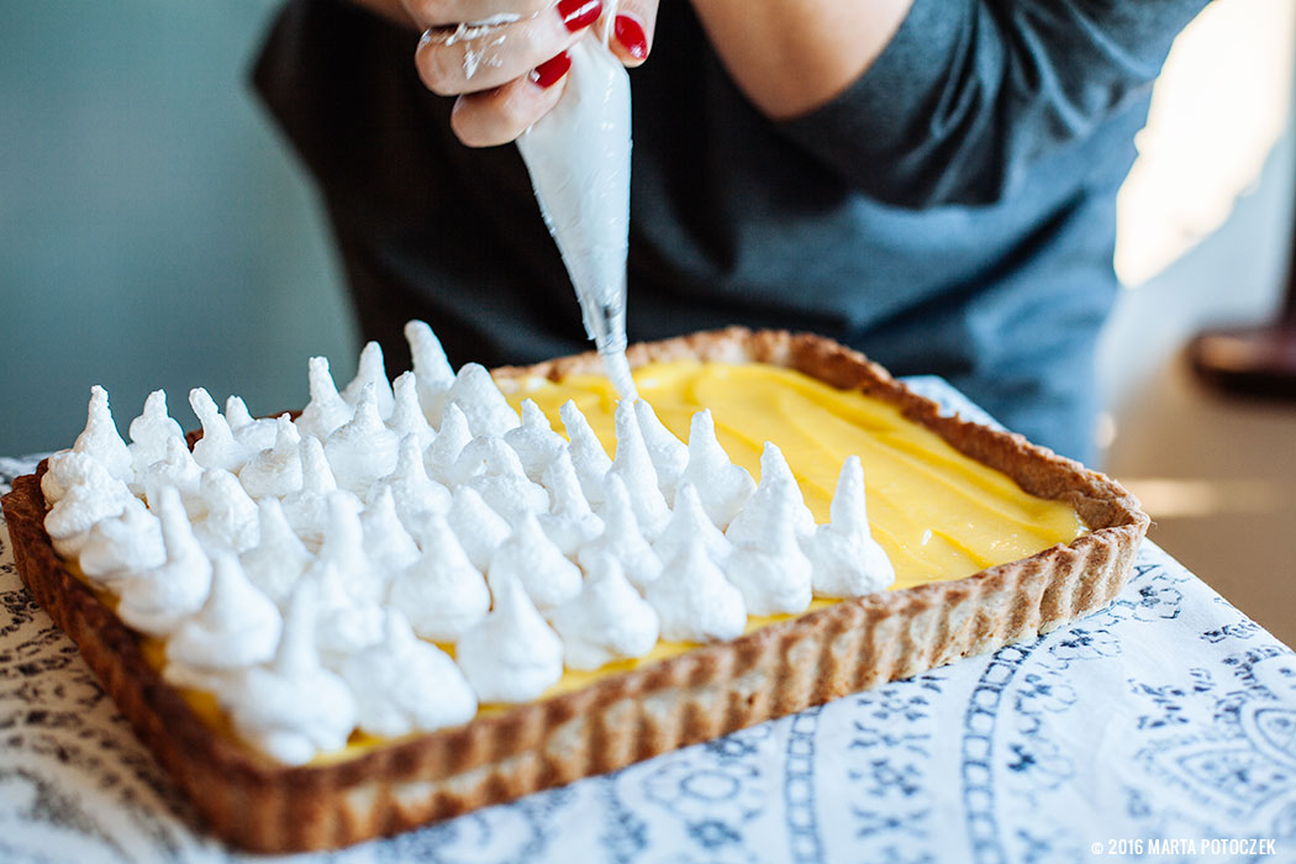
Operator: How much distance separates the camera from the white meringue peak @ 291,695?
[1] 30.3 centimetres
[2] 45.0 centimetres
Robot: 2
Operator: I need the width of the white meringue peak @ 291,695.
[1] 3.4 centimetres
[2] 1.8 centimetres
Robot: 1
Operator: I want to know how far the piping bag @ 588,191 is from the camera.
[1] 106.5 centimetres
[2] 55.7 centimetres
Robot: 2
